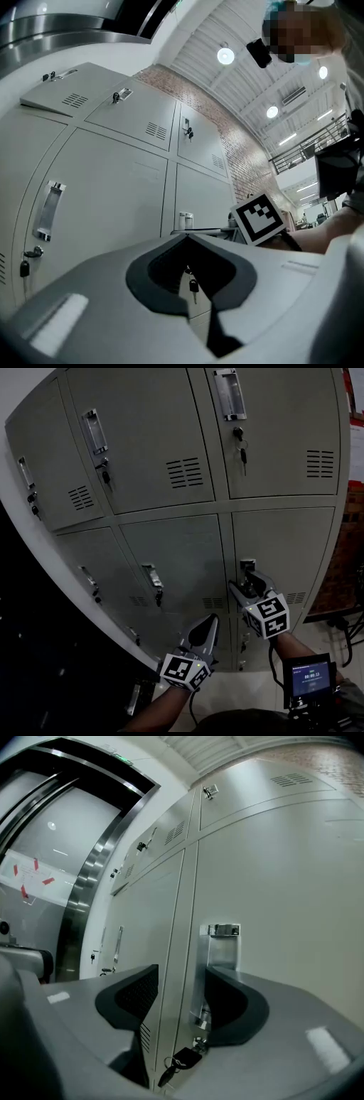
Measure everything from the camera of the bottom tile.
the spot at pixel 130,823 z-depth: 662 mm
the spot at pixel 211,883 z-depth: 119 mm
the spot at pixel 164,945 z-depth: 146 mm
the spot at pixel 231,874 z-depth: 103 mm
